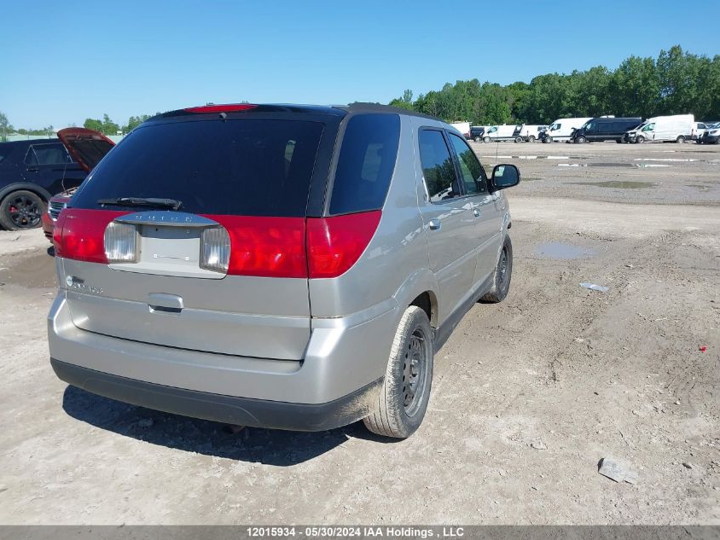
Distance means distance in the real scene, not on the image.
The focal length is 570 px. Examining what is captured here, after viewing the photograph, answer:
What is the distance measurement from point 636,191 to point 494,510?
15.1 meters

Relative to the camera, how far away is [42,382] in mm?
4201

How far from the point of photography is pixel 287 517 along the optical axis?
2.69m

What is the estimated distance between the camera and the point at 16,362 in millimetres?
4576

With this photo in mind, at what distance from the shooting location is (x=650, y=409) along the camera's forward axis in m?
3.68

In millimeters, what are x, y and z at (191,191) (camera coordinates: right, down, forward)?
(-822, -383, 2763)

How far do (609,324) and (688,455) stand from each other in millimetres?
2239

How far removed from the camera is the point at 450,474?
3004 mm

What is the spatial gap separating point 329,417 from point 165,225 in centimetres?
119

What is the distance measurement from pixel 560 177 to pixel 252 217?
19489 mm

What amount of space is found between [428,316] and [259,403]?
1.43m

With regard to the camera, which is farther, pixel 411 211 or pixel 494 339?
pixel 494 339

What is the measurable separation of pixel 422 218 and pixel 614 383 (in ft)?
6.41

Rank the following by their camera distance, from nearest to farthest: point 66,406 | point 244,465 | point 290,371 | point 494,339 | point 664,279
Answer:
1. point 290,371
2. point 244,465
3. point 66,406
4. point 494,339
5. point 664,279

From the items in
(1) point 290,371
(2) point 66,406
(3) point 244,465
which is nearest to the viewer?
(1) point 290,371

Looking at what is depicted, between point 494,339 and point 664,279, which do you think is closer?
point 494,339

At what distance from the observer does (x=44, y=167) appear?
36.3ft

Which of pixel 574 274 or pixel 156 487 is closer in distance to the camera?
pixel 156 487

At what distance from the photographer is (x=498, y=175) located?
5.11 m

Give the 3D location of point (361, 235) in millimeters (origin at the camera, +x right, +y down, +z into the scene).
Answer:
(6, -162, 2689)

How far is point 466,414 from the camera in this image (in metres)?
3.65

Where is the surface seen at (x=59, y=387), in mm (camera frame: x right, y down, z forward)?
(-2185, 855, 4115)

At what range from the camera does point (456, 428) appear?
3.47 meters
